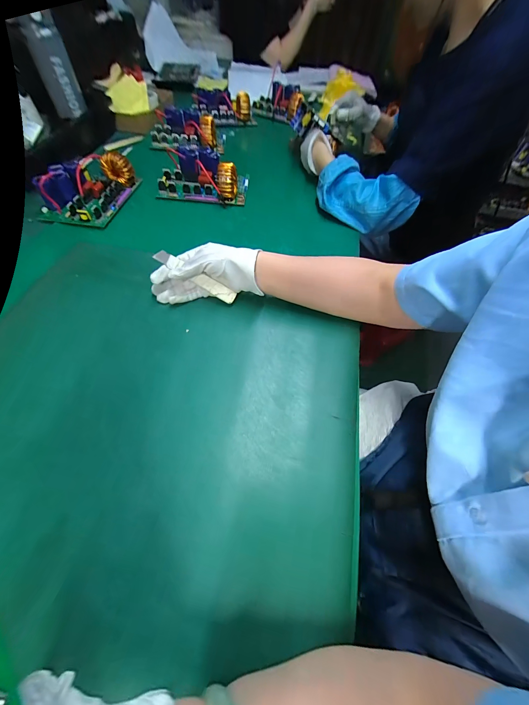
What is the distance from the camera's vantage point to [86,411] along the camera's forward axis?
0.337m

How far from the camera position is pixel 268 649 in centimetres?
22.7

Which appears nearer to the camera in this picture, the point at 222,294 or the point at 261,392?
the point at 261,392

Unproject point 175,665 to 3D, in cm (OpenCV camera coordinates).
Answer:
(-7.2, 25.4, 22.0)

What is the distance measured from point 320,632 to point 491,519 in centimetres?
17.6

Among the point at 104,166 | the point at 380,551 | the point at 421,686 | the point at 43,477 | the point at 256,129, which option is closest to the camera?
the point at 421,686

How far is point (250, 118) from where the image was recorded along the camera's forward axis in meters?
0.812

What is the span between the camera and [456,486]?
0.264 m

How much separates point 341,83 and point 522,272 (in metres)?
1.081

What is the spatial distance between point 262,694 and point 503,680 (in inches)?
10.92

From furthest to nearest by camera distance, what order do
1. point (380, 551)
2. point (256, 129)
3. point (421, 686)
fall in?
point (256, 129) > point (380, 551) > point (421, 686)

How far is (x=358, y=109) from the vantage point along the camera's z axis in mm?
674

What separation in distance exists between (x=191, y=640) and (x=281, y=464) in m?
0.164

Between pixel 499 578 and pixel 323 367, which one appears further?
pixel 323 367

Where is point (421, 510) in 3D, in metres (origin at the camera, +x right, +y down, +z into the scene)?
(0.195, 0.195, 0.335)

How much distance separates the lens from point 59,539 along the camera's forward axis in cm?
26.1

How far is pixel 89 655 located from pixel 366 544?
13.76 inches

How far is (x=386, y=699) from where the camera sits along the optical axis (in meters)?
0.189

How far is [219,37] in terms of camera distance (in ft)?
3.710

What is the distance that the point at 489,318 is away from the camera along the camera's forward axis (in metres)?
0.237

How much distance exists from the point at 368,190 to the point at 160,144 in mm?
533

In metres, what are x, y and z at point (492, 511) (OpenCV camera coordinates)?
(0.191, 0.134, 0.227)

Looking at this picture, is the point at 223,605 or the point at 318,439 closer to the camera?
the point at 223,605
